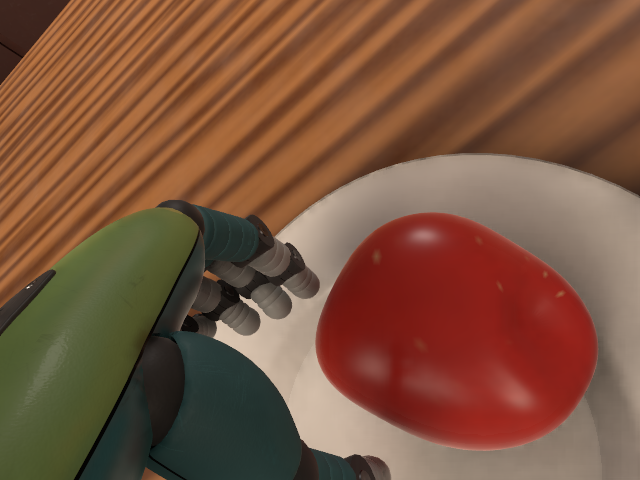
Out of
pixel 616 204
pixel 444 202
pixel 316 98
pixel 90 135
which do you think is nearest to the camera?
pixel 616 204

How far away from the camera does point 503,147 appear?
25.1 centimetres

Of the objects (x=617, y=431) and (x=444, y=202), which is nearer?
(x=617, y=431)

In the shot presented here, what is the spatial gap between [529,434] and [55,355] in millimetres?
133

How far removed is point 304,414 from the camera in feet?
0.826

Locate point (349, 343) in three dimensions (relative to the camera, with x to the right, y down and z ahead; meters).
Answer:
(0.010, 0.036, 0.162)

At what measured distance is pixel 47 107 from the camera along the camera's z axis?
70.2 cm

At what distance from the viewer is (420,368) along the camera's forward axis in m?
0.148

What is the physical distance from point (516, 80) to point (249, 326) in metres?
0.199

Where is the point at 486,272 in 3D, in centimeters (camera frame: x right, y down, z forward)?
(5.5, 1.1, 15.4)

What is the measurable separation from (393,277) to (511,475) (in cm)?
10.2

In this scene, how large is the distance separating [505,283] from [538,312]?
0.057 feet

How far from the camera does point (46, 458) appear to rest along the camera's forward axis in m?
0.067

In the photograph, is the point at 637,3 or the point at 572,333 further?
the point at 637,3

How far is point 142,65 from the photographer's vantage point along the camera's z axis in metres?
0.563

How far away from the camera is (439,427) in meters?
0.150

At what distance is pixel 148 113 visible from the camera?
0.505 m

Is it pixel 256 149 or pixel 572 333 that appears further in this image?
pixel 256 149

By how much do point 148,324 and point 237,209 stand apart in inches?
10.51

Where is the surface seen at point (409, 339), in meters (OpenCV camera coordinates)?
(0.029, 0.032, 0.150)

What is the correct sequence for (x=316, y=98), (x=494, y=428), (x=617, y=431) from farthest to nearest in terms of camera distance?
(x=316, y=98) → (x=617, y=431) → (x=494, y=428)

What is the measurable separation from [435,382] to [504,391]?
0.066 ft

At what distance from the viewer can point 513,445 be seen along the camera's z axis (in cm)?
14.8
